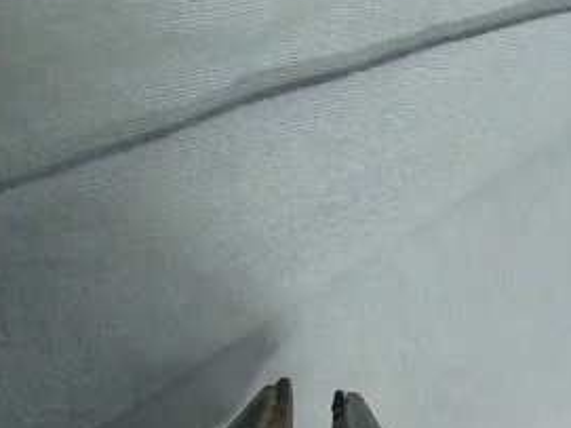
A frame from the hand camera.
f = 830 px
Input: distance camera the surface at (504, 13)
(in m) Reply in plain English.
Output: 0.205 m from the camera.
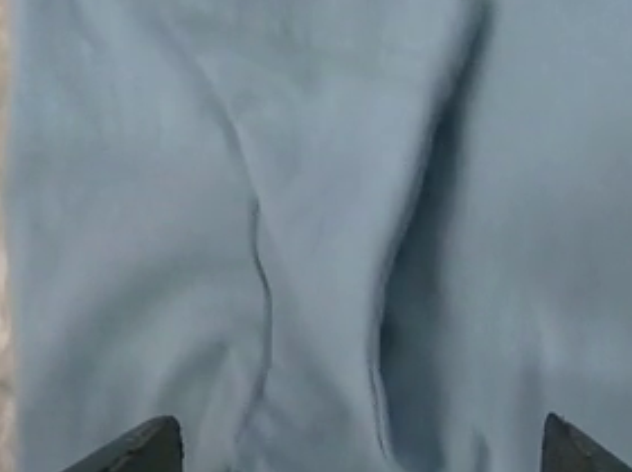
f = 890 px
Input: distance camera the surface at (592, 412)
(in m) Reply in plain English.
Output: 0.194 m from the camera.
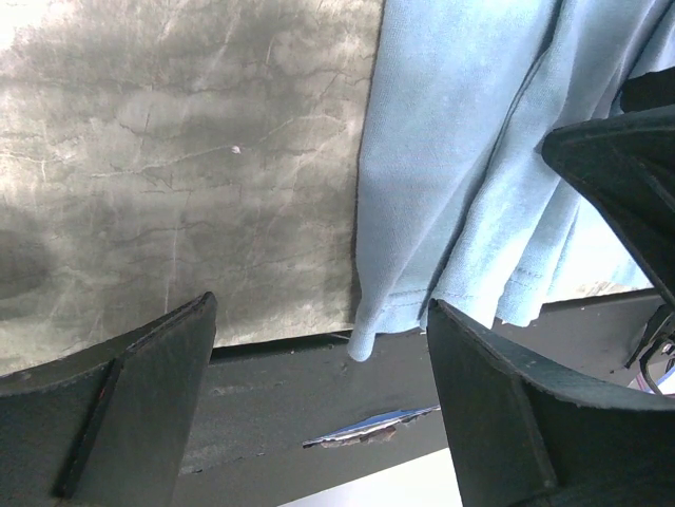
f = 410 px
Input: distance camera the surface at (641, 487)
(in m) Reply in plain English.
Output: 0.049 m from the camera.
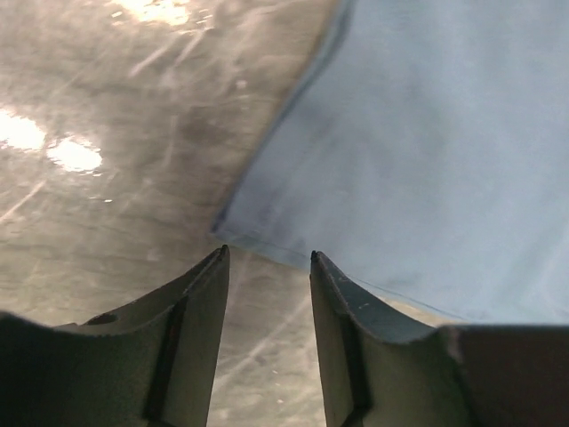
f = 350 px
Input: distance camera the surface at (260, 22)
(in m) Reply in plain English.
Output: 0.127 m from the camera.
